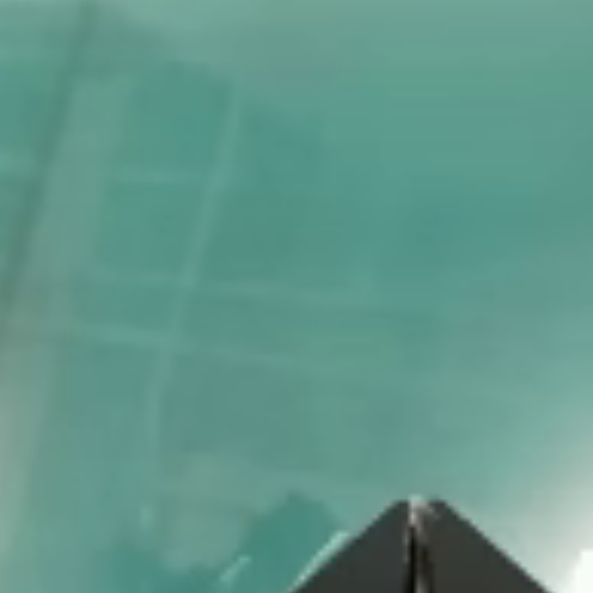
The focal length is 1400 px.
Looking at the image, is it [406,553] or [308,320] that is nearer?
[406,553]

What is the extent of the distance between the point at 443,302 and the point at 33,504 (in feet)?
0.62

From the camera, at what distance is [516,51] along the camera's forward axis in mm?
497

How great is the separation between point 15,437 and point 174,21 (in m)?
0.18

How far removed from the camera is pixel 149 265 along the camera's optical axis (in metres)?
0.56

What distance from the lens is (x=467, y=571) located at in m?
0.14

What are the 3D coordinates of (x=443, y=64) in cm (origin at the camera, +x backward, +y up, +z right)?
(-51.2, 8.5, 5.4)

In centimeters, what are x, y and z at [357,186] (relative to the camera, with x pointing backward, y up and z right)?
(-51.7, 4.1, 2.3)

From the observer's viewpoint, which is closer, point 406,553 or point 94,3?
point 406,553

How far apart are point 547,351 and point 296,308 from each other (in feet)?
0.33

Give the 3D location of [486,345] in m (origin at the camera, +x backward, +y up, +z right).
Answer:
(-0.474, -0.017, 0.064)

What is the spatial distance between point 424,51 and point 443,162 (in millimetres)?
45

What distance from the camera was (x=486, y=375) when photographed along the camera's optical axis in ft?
1.55

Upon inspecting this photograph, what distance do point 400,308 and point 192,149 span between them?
0.398 ft

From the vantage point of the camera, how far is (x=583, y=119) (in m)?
0.48

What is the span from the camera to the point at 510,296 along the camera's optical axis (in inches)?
18.65

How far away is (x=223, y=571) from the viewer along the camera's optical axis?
50.7 centimetres

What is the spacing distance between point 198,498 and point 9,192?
0.567ft

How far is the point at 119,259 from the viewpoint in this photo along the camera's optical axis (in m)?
0.57

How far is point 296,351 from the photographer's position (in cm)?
51.4
